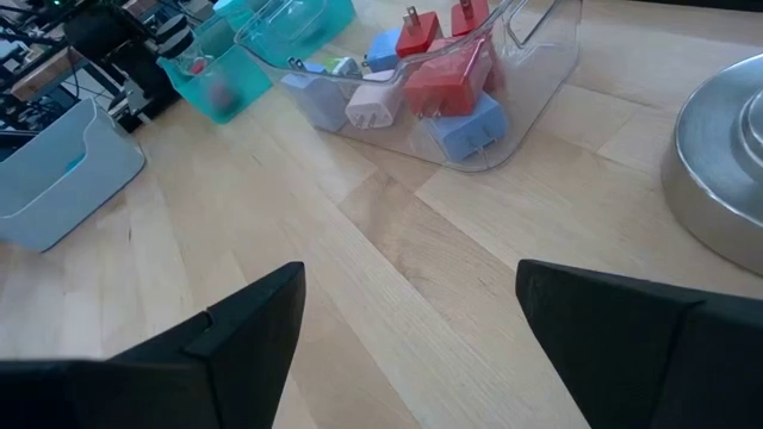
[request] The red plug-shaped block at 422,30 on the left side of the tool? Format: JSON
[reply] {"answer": false}
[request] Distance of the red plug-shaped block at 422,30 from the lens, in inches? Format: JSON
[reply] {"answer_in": 12.0}
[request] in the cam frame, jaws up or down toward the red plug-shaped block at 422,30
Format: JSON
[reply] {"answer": "up"}
